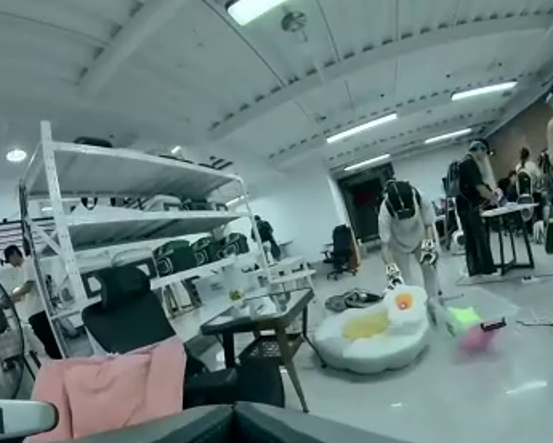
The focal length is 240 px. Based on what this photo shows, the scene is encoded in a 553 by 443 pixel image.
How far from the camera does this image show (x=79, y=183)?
138.5 centimetres

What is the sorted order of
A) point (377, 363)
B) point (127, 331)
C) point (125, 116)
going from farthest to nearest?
point (125, 116) → point (377, 363) → point (127, 331)

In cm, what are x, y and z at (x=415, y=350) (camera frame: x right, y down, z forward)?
(95.4, 78.7, 136.4)

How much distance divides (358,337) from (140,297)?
148.0 centimetres

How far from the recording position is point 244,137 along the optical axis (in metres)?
4.054

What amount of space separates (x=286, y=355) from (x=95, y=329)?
1.026m

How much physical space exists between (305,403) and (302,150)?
4596 millimetres

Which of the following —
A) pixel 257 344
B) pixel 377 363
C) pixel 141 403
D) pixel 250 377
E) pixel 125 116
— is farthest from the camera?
pixel 125 116

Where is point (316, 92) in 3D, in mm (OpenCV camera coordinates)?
(591, -1837, 3441)

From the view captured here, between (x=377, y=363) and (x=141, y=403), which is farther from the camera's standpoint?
(x=377, y=363)

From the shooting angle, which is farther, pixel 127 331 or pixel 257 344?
pixel 257 344

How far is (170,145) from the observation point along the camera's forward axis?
3.292 m

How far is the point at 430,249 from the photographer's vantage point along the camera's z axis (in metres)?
1.847

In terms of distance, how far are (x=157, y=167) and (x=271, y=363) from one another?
1.561 m

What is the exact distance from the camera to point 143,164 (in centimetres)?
157.6

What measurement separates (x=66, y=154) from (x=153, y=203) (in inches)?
31.57

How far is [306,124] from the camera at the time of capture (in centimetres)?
433.7

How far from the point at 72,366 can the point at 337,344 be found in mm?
1607

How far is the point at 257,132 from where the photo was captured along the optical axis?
407.1 centimetres

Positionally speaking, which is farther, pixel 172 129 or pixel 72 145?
pixel 172 129

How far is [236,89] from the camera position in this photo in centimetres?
283.9

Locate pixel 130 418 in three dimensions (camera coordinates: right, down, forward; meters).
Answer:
(-0.371, 0.495, 0.414)

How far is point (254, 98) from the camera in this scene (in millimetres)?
3154
